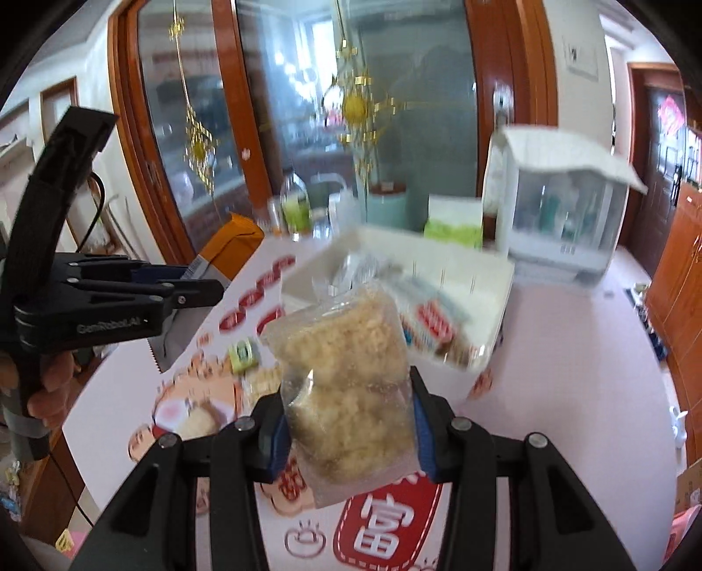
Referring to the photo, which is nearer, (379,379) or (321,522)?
(379,379)

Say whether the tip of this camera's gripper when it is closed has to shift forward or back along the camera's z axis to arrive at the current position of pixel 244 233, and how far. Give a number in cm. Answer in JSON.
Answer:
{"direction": "forward", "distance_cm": 7.1}

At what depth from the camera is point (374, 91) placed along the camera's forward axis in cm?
48.7

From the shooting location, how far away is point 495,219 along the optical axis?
0.53 metres

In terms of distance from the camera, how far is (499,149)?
41.2 cm

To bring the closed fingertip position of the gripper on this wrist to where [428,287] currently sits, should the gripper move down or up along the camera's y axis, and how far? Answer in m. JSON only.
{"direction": "up", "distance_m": 0.063}

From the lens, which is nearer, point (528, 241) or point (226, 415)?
point (226, 415)

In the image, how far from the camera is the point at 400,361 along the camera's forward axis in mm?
106

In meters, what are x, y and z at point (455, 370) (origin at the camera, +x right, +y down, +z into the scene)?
(0.104, 0.069, 0.250)

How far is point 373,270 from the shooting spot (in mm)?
451

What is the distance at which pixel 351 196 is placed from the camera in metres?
0.59

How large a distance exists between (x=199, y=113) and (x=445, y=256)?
0.97 m

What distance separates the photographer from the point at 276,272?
59.9 cm

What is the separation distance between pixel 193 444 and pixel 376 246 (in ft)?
1.63

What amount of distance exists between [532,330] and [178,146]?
1440mm

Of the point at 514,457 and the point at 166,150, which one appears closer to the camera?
the point at 514,457

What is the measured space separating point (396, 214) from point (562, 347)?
431mm

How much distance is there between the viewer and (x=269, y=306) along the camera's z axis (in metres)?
0.50

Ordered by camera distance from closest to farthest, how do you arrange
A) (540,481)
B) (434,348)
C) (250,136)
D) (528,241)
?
(540,481) < (434,348) < (528,241) < (250,136)

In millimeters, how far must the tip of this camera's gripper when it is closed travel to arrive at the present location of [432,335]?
220

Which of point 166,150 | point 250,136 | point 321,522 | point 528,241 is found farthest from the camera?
point 166,150

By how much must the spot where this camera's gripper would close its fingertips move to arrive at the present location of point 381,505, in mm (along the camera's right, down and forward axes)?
(30, 177, 93)

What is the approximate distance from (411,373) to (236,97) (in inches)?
33.27

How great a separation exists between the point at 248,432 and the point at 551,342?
1.462 feet

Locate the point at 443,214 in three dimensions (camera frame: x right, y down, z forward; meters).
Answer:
(0.200, -0.192, 0.544)

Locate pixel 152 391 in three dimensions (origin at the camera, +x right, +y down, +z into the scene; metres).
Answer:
(-0.355, 0.159, 0.361)

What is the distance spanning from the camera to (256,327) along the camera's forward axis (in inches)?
18.19
